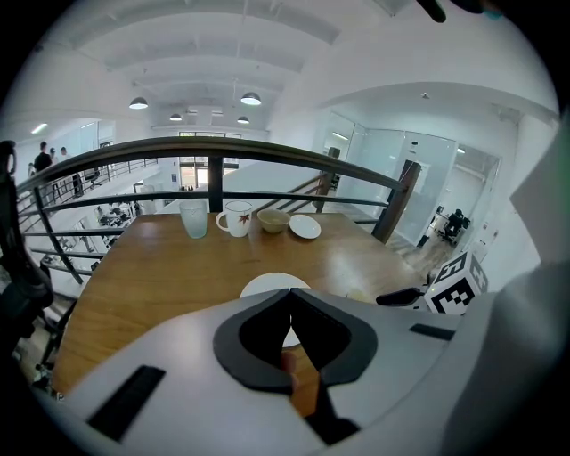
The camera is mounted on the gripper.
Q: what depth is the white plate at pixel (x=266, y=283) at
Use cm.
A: 26.8 centimeters or so.
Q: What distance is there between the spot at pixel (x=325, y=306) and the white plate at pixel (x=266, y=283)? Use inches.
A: 8.6 inches or so.
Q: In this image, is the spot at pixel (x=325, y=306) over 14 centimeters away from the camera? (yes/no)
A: No.
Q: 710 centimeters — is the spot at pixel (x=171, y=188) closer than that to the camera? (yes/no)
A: Yes.
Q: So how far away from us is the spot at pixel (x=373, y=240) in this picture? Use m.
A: Roughly 0.532 meters.
